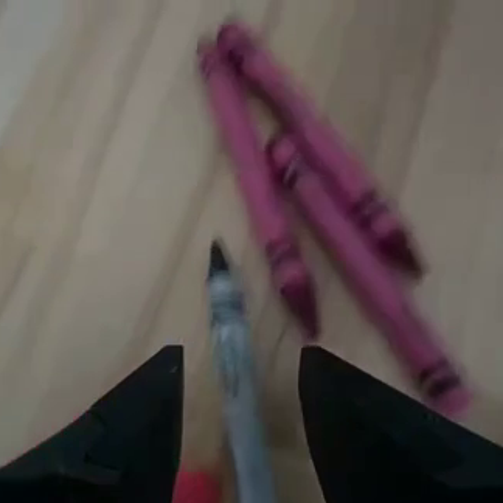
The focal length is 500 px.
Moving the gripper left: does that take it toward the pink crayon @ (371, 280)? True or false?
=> False.
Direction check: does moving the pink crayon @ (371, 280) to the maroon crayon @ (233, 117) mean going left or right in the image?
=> Left.
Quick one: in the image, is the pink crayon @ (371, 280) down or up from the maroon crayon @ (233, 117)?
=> Down.
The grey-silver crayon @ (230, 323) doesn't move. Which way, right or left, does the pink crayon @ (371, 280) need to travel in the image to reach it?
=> Left.
